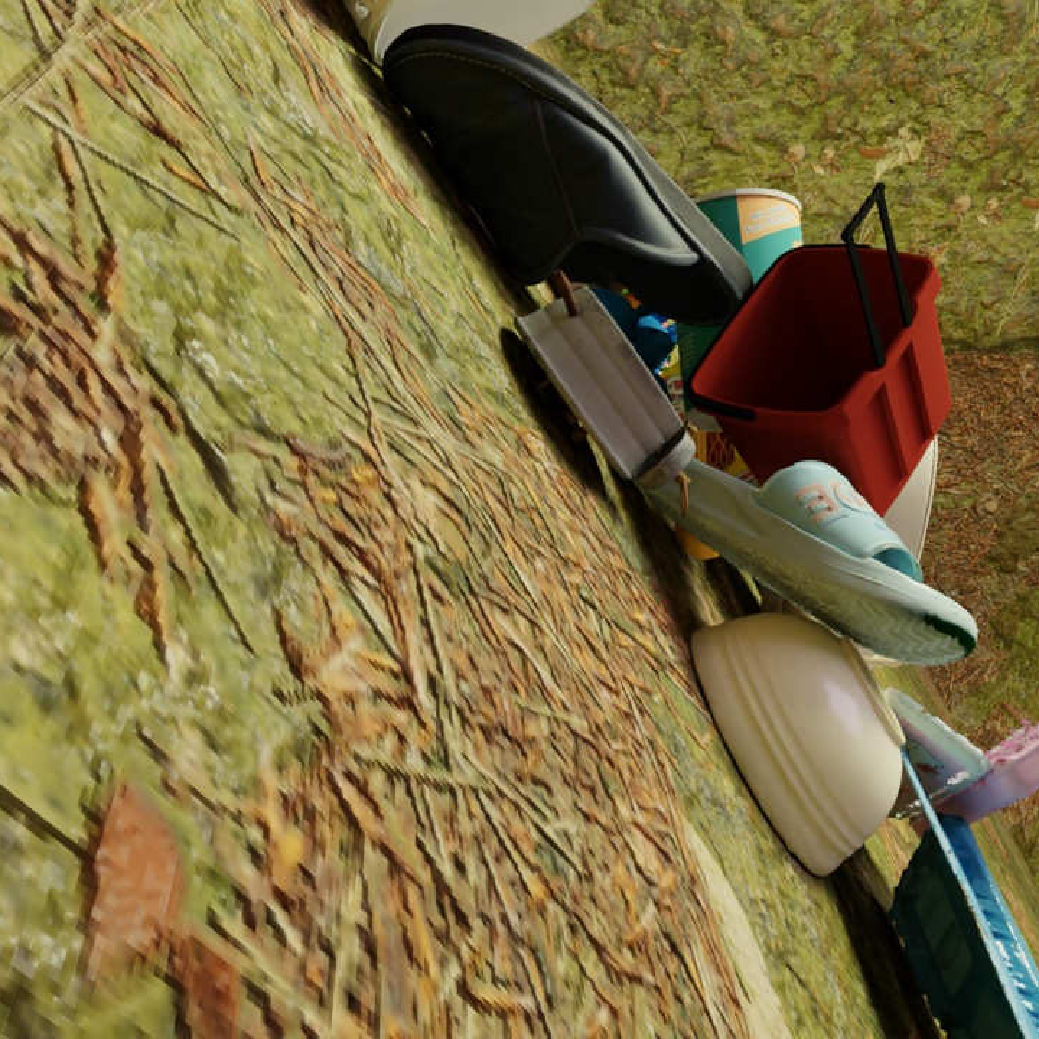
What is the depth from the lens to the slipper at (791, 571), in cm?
75.6
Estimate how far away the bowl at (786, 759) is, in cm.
72.7
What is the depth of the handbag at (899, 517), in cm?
97.5
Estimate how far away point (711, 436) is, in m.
1.034
